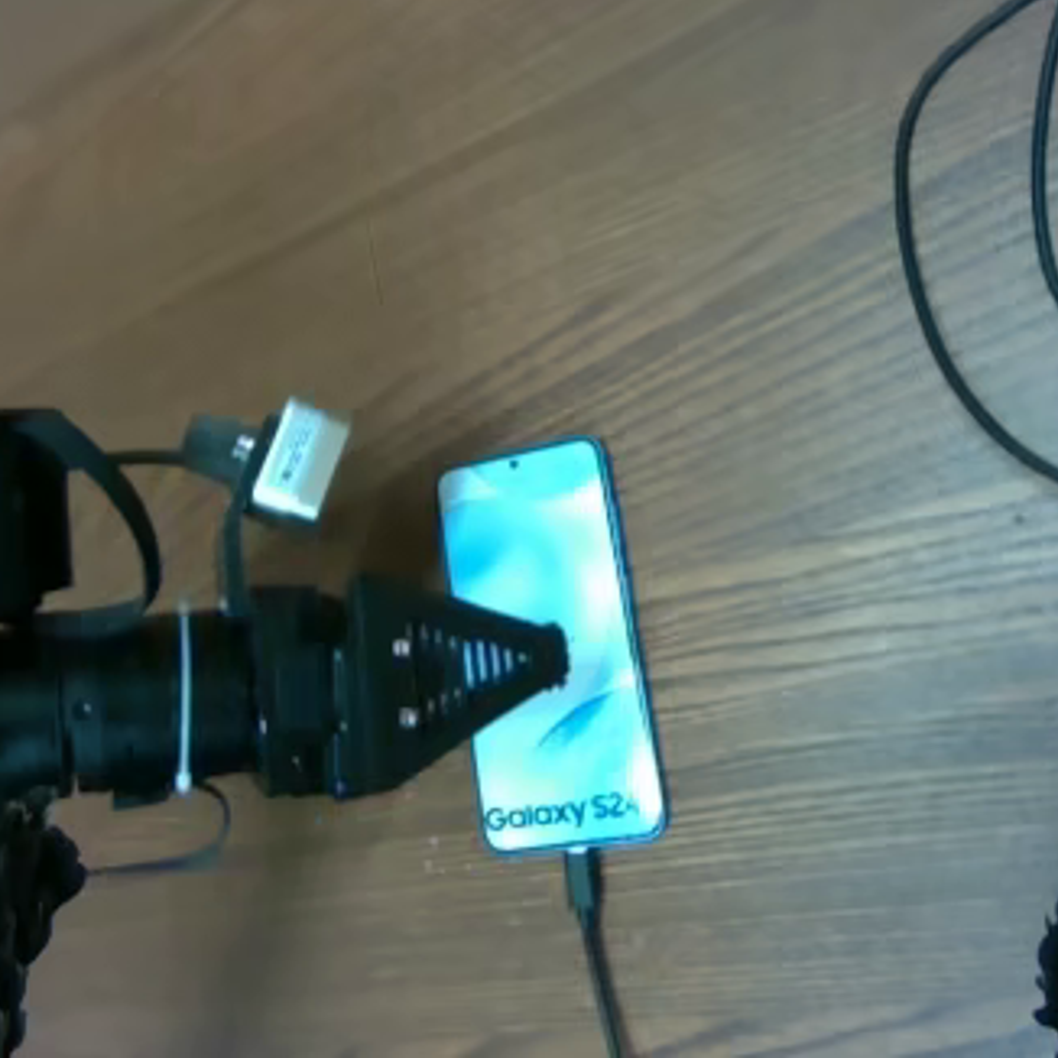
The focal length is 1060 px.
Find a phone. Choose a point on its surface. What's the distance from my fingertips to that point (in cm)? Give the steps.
Where the fingertips would meet: at (562, 855), depth ≈ 9.5 cm
Phone: at (527, 504), depth ≈ 43.7 cm
Forward = object depth - fingertip depth = 43.7 - 9.5 = 34.2 cm
Right of the fingertips ≈ -1.5 cm
Down from the fingertips ≈ -2.0 cm
Distance = sqrt(forward^2 + right^2 + down^2) = sqrt(34.2^2 + (-1.5)^2 + (-2.0)^2) = 34.3 cm
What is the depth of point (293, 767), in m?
0.32
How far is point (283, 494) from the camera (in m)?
0.35
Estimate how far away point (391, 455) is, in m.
0.48
